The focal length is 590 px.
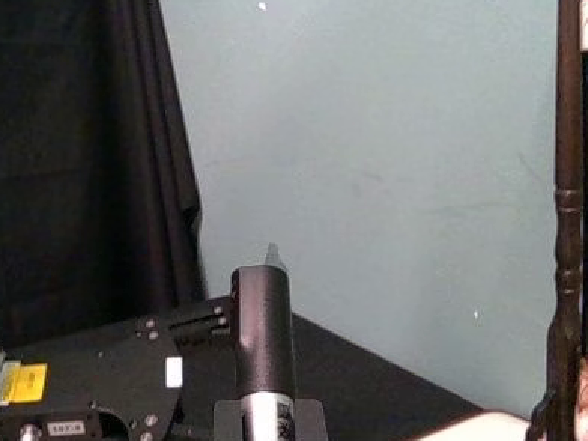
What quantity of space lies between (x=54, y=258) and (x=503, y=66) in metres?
0.70

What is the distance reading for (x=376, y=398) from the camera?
1.727 ft

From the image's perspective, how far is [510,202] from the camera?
1.496 feet

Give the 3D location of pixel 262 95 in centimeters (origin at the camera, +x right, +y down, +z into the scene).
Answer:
(-4.0, -15.4, 73.3)

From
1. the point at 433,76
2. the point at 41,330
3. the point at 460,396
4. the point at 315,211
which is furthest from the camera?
the point at 41,330

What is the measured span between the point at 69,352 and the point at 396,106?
0.36 metres

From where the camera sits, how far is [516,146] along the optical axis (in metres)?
0.44

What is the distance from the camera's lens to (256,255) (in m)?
0.83

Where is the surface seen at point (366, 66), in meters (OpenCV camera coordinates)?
(0.066, -0.143, 0.562)

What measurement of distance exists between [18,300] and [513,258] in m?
0.71

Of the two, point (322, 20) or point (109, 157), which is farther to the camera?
point (109, 157)

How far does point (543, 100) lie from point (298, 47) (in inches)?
11.88

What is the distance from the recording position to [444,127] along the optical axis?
19.57 inches

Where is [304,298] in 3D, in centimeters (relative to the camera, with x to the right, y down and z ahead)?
(1.2, 9.7, 73.5)

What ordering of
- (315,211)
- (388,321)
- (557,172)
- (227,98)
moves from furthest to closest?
(227,98)
(315,211)
(388,321)
(557,172)

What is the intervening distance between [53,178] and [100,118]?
0.395 ft

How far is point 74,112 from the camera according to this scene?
2.906 ft

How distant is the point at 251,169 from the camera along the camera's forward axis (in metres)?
0.79

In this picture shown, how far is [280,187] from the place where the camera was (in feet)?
2.41

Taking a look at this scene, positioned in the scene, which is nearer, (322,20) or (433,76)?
(433,76)

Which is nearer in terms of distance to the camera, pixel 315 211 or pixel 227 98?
pixel 315 211

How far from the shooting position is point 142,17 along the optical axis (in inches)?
35.59

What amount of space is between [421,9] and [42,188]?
62.1 centimetres
